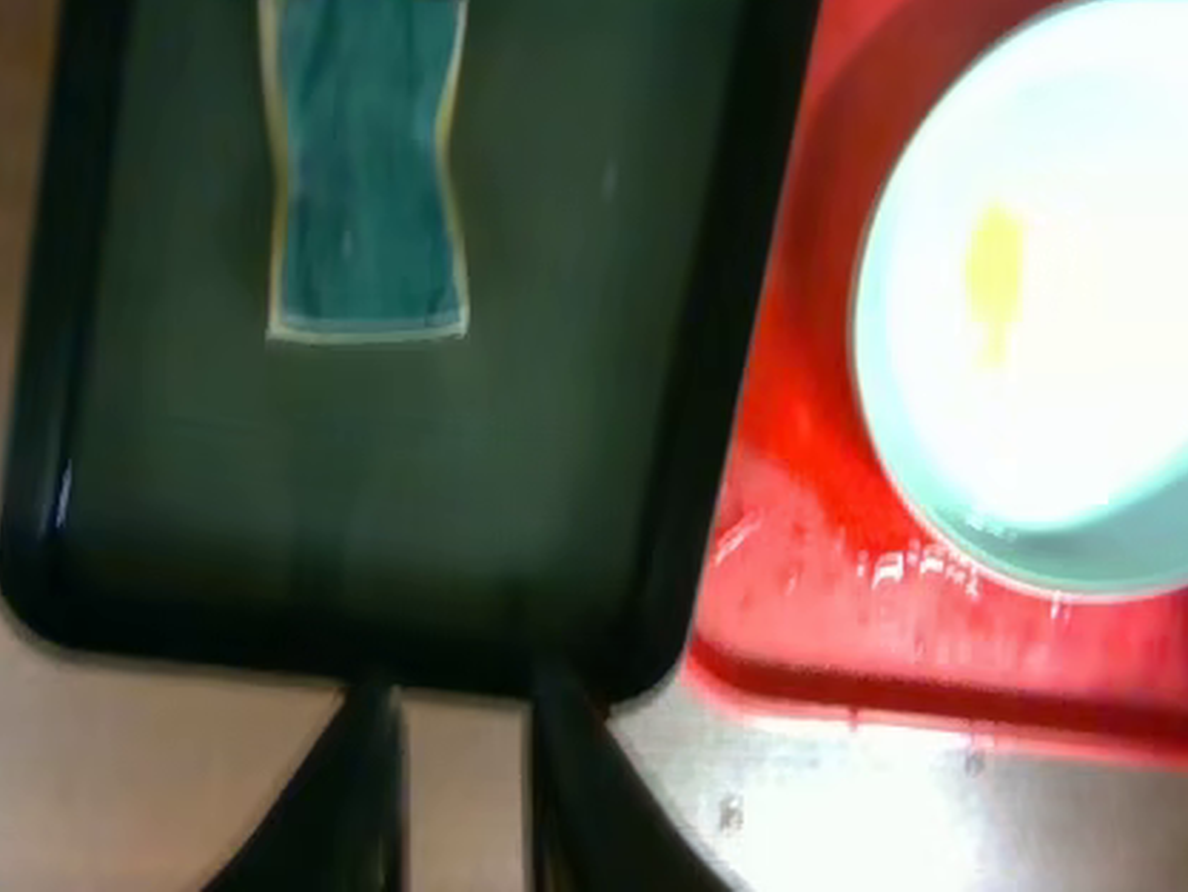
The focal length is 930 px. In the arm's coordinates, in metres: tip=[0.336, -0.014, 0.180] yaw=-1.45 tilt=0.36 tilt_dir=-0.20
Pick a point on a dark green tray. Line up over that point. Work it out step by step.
Dark green tray: pixel (403, 511)
Going straight down, the gripper lands at: (394, 422)
Offset right in the image ≈ 0.003 m
Offset up in the image ≈ -0.028 m
Image right, in the arm's axes = (cos(yaw), sin(yaw)) = (cos(-1.45), sin(-1.45)) = (0.121, -0.993)
Image up, in the arm's axes = (-sin(yaw), cos(yaw)) = (0.993, 0.121)
Move = offset right × image right + offset up × image up = 0.003 × (0.121, -0.993) + (-0.028) × (0.993, 0.121) = (-0.027, -0.006) m
Goal = tip + move = (0.336, -0.014) + (-0.027, -0.006) = (0.309, -0.020) m
Distance to move = √((-0.027)² + (-0.006)²) = 0.028 m
Lined up before moving (within 0.02 m)? 0.028 ≥ 0.02, so no
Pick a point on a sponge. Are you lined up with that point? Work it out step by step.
Sponge: pixel (360, 32)
Going straight down, the gripper lands at: (394, 422)
Offset right in the image ≈ -0.010 m
Offset up in the image ≈ 0.106 m
Image right, in the arm's axes = (cos(yaw), sin(yaw)) = (cos(-1.45), sin(-1.45)) = (0.121, -0.993)
Image up, in the arm's axes = (-sin(yaw), cos(yaw)) = (0.993, 0.121)
Move = offset right × image right + offset up × image up = -0.010 × (0.121, -0.993) + 0.106 × (0.993, 0.121) = (0.104, 0.023) m
Goal = tip + move = (0.336, -0.014) + (0.104, 0.023) = (0.440, 0.009) m
Distance to move = √(0.104² + 0.023²) = 0.107 m
Lined up (within 0.02 m)? 0.107 ≥ 0.02, so no
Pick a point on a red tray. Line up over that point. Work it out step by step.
Red tray: pixel (853, 631)
Going straight down, the gripper lands at: (394, 422)
Offset right in the image ≈ 0.154 m
Offset up in the image ≈ -0.073 m
Image right, in the arm's axes = (cos(yaw), sin(yaw)) = (cos(-1.45), sin(-1.45)) = (0.121, -0.993)
Image up, in the arm's axes = (-sin(yaw), cos(yaw)) = (0.993, 0.121)
Move = offset right × image right + offset up × image up = 0.154 × (0.121, -0.993) + (-0.073) × (0.993, 0.121) = (-0.054, -0.162) m
Goal = tip + move = (0.336, -0.014) + (-0.054, -0.162) = (0.282, -0.176) m
Distance to move = √((-0.054)² + (-0.162)²) = 0.171 m
Lined up before moving (within 0.02 m)? 0.171 ≥ 0.02, so no
